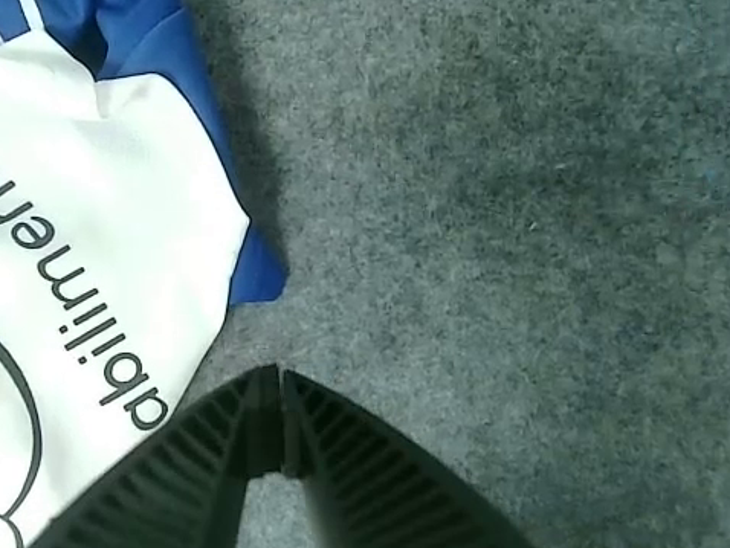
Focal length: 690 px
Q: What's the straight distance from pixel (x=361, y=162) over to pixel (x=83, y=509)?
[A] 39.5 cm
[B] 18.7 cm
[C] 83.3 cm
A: B
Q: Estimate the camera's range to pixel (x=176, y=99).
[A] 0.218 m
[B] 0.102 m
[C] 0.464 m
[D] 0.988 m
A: A
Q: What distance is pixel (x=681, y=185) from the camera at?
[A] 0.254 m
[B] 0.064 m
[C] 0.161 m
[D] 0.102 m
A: A
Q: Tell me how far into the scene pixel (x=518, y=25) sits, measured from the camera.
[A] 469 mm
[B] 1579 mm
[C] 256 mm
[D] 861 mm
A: C
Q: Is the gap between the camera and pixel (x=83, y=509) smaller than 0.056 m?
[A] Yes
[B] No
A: B
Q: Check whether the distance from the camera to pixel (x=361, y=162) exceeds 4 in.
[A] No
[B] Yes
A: B
